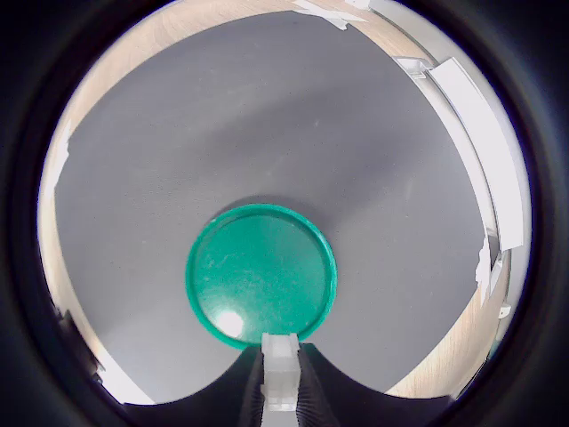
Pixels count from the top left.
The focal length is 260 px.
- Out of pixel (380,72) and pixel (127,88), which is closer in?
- That would be pixel (127,88).
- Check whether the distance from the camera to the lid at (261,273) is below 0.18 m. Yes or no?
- yes
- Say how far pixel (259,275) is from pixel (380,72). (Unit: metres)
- Roughly 0.20 m.
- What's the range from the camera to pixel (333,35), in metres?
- Roughly 0.17 m from the viewpoint.
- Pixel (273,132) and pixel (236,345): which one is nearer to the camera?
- Going with pixel (236,345).
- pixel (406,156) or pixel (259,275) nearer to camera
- The nearer one is pixel (259,275).
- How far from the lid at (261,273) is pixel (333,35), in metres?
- Somewhere around 0.23 m.
